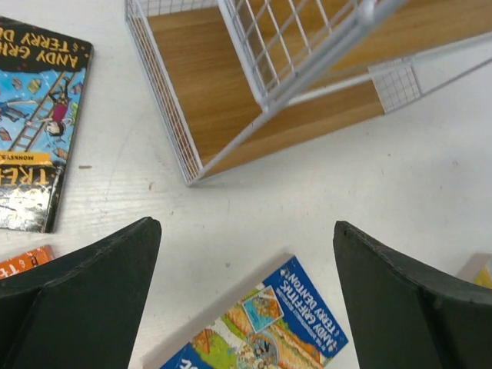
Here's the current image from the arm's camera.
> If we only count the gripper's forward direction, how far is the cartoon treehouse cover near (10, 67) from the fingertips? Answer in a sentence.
The remaining forward travel before the fingers are even with the cartoon treehouse cover near (10, 67) is 201 millimeters.
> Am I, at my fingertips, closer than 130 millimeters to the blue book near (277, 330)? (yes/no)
no
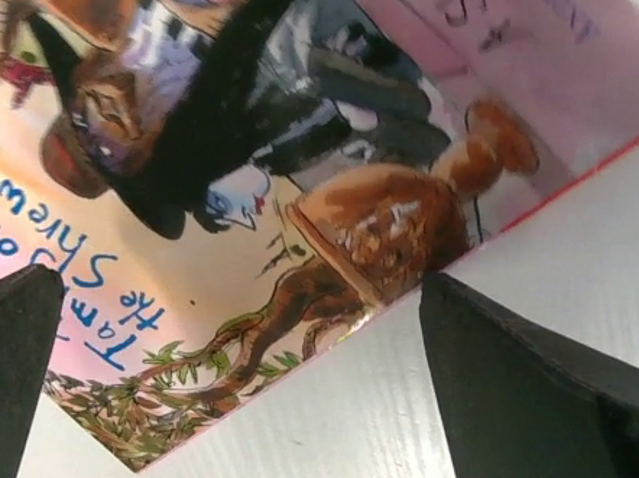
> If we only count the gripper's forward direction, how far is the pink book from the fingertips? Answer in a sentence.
The remaining forward travel before the fingers are even with the pink book is 29 millimeters.
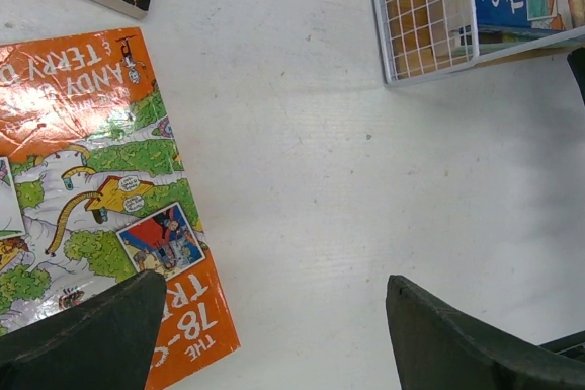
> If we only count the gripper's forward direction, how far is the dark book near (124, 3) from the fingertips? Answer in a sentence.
The remaining forward travel before the fingers are even with the dark book near (124, 3) is 162 millimeters.
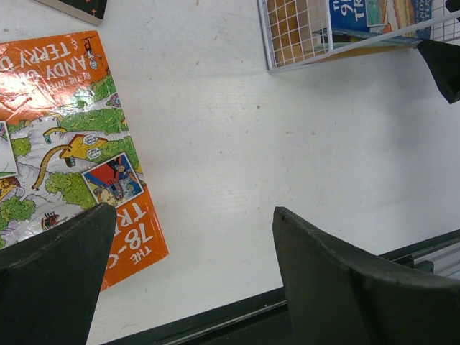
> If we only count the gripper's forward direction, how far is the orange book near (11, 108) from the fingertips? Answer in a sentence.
The remaining forward travel before the fingers are even with the orange book is 86 millimeters.
